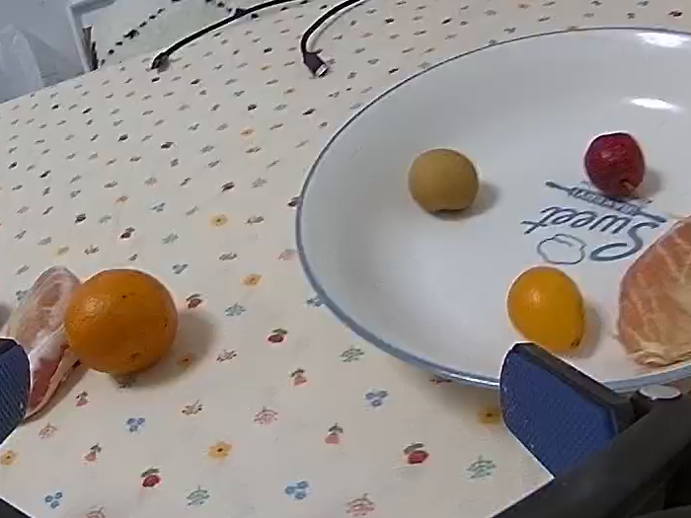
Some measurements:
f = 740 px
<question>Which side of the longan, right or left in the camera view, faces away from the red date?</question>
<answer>Left.</answer>
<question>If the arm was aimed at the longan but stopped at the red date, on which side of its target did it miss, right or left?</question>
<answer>Right.</answer>
